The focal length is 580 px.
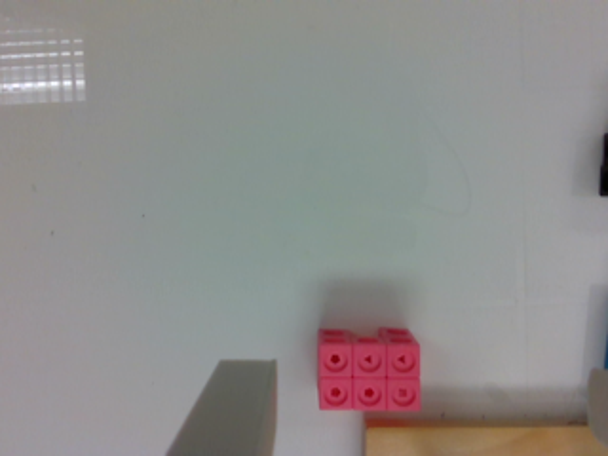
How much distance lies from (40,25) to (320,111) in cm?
18.0

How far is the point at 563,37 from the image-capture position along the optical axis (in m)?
0.363

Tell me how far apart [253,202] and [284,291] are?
60 mm

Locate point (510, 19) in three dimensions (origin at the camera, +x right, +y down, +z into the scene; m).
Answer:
(0.126, -0.128, 0.362)

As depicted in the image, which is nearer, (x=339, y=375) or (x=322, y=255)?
(x=339, y=375)

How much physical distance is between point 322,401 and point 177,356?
0.330ft

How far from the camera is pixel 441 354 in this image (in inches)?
14.78

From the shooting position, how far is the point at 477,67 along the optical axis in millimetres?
364

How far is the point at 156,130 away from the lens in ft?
1.204

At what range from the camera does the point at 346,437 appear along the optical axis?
1.243ft

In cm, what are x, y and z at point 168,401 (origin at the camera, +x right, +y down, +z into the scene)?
(-8.8, 11.3, 37.8)

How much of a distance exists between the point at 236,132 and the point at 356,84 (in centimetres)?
8.1

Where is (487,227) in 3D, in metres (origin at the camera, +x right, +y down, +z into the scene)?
(0.115, 0.000, 0.370)

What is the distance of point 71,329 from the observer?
0.374 metres

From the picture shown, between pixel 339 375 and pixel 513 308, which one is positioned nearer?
pixel 339 375

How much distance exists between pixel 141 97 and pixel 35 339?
6.61 inches

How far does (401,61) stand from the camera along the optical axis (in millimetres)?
364

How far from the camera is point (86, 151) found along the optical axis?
36.8 centimetres

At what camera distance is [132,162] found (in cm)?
36.8

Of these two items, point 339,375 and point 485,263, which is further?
point 485,263

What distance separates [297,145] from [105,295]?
15.5 centimetres
